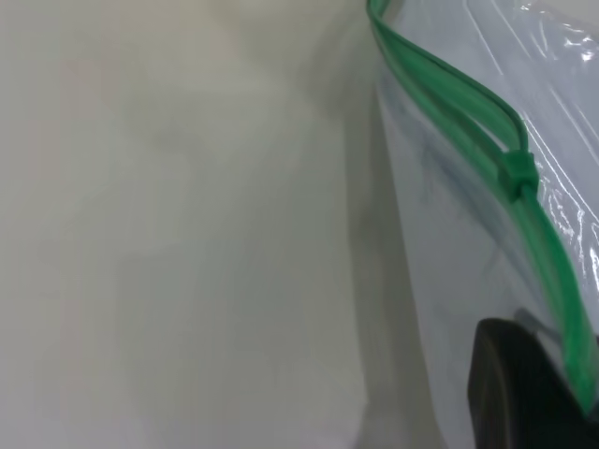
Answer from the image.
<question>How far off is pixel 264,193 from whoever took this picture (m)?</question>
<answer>approx. 0.313 m</answer>
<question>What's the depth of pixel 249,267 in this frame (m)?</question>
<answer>approx. 0.296 m</answer>
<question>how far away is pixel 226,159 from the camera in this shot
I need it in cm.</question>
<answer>approx. 32.3 cm</answer>
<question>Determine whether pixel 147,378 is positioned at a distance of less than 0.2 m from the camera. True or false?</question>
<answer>false</answer>
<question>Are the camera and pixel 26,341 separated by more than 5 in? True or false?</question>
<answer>true</answer>
